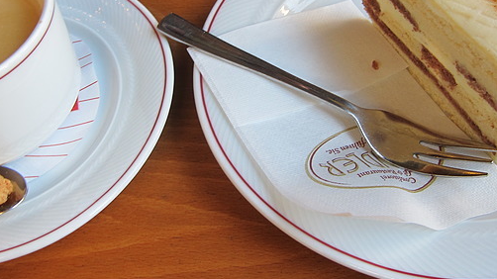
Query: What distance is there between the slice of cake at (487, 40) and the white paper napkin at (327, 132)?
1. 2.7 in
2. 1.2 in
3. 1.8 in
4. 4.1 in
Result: 1. 2.7 in
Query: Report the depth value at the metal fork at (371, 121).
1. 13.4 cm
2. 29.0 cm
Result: 2. 29.0 cm
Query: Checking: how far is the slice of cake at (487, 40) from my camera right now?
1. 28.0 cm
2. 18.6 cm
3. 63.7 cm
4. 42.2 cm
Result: 1. 28.0 cm
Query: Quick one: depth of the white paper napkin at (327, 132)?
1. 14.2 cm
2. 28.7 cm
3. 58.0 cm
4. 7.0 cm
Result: 2. 28.7 cm
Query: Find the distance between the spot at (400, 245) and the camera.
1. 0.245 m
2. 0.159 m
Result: 1. 0.245 m
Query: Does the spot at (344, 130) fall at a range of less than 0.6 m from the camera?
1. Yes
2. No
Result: 1. Yes
